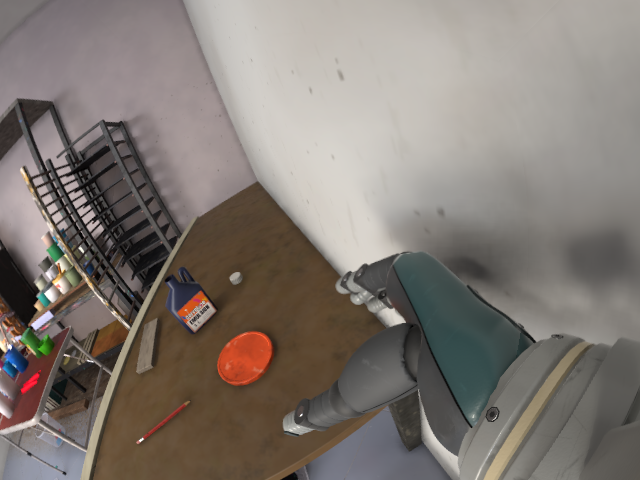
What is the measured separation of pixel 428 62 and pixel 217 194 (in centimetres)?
168.3

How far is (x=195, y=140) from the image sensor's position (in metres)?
1.430

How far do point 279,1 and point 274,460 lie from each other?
1.956ft

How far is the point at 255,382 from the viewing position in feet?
1.426

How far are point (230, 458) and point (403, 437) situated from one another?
541 millimetres

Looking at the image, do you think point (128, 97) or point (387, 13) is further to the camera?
point (128, 97)

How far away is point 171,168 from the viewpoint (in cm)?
143.5

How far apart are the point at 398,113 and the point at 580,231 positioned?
134 millimetres

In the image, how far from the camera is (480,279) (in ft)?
0.535

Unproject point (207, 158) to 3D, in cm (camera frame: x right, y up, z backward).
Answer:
(-70.4, 51.0, -150.4)

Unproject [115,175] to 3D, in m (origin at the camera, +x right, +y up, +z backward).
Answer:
(-1.292, 0.407, -1.292)

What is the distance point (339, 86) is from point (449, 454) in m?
0.782

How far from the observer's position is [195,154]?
1464 mm

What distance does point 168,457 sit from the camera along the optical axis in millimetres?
317

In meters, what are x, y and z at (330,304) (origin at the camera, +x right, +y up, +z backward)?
(0.022, -0.136, -0.548)

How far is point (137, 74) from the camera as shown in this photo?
110.8cm

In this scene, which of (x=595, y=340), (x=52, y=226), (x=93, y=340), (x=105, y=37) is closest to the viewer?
(x=595, y=340)

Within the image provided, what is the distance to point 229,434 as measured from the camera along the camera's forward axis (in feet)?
1.148

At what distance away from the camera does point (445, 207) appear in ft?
0.551

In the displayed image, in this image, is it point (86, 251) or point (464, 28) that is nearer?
point (464, 28)

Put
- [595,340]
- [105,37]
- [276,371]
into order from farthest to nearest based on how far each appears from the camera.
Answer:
[105,37] → [276,371] → [595,340]

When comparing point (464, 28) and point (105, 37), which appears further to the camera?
point (105, 37)

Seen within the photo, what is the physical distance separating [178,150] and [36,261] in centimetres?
148.5
